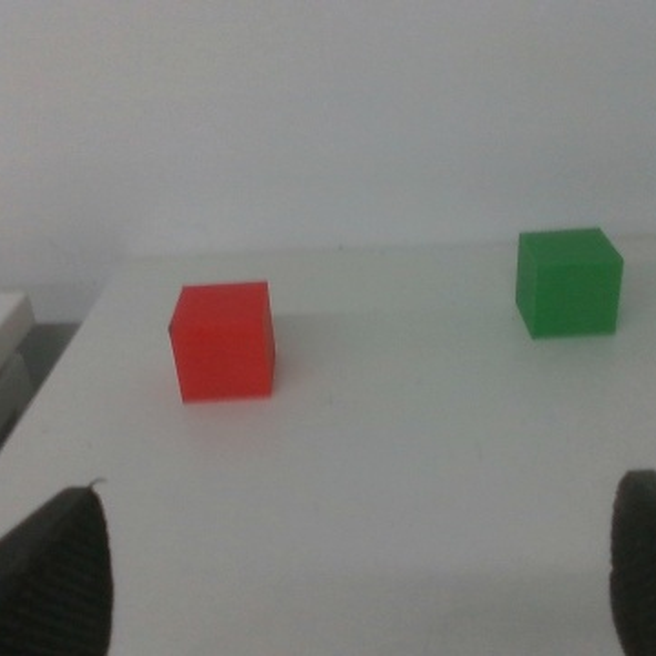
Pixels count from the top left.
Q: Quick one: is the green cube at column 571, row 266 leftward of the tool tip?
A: no
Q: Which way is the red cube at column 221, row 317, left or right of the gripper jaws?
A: left
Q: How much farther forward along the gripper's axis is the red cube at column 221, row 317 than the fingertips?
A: ~315 mm
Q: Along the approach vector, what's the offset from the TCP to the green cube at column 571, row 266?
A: ~352 mm
